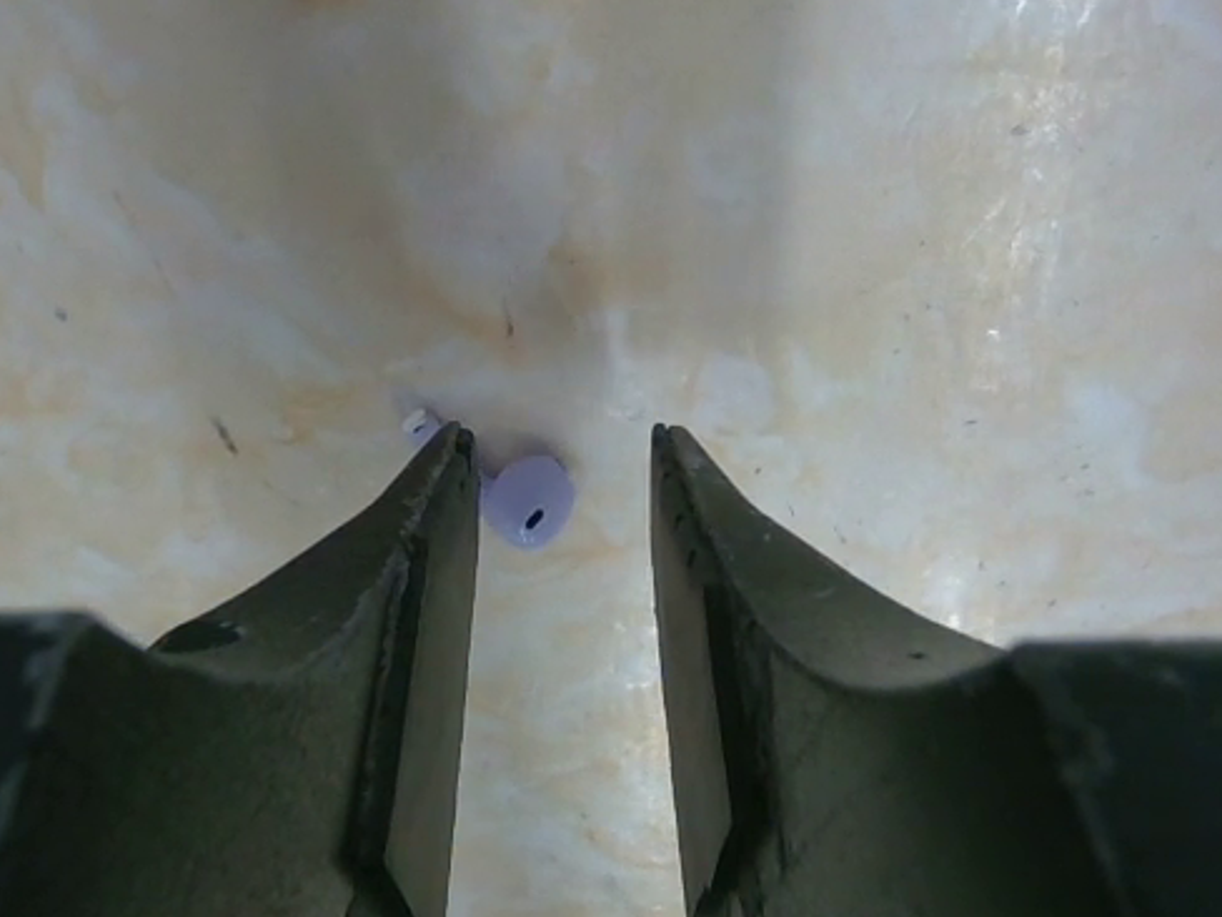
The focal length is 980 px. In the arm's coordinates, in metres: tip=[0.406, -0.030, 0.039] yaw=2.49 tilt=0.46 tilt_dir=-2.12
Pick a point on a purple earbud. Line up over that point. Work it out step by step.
Purple earbud: pixel (529, 502)
Spot straight below the gripper: (574, 389)
Offset right in the picture ≈ -0.008 m
Offset up in the picture ≈ -0.021 m
Picture right, in the arm's axes = (cos(yaw), sin(yaw)) = (cos(2.49), sin(2.49)) = (-0.795, 0.606)
Picture up, in the arm's axes = (-sin(yaw), cos(yaw)) = (-0.606, -0.795)
Move = offset right × picture right + offset up × picture up = -0.008 × (-0.795, 0.606) + (-0.021) × (-0.606, -0.795) = (0.019, 0.012) m
Goal = tip + move = (0.406, -0.030) + (0.019, 0.012) = (0.425, -0.018) m
Distance to move = √(0.019² + 0.012²) = 0.022 m
Lined up to begin with (within 0.02 m)? 0.022 ≥ 0.02, so no
